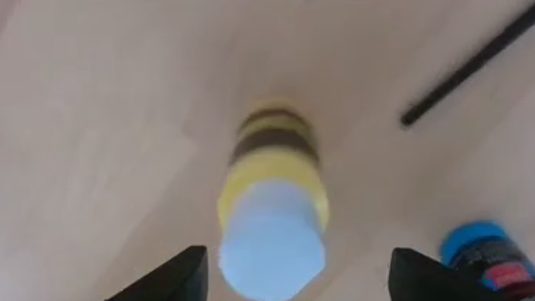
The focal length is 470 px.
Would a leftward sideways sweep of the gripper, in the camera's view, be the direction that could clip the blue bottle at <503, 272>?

no

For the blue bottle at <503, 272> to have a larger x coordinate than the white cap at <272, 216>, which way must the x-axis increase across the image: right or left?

right

